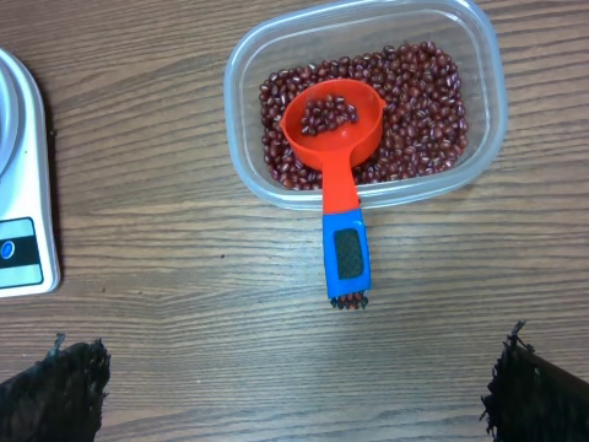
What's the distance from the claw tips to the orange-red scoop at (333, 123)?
Around 209 mm
